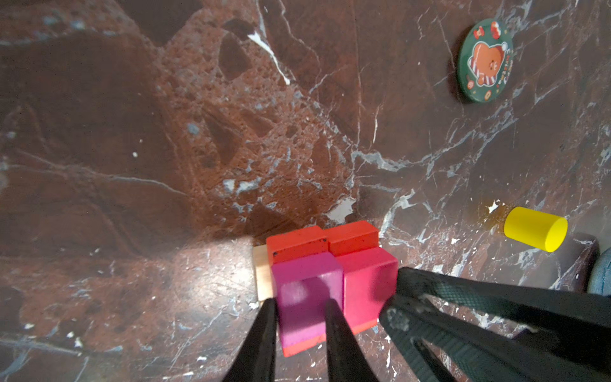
Seen from the camera, the purplish magenta cube near (307, 281) lies at a depth of 9 cm.
Compared with the spot at (508, 25), the yellow cylinder near (535, 228) is farther from the lens by 3 cm.
The real-world distance between the purplish magenta cube near (307, 281) and the yellow cylinder near (535, 228) is approximately 22 cm.
The camera sees the spot at (270, 133) at a depth of 11 cm.
From where the picture was taken, the spot at (92, 50) is about 8 cm away.
In the real scene, the spot at (243, 323) and the spot at (268, 241) are separated by 6 cm, point to point.
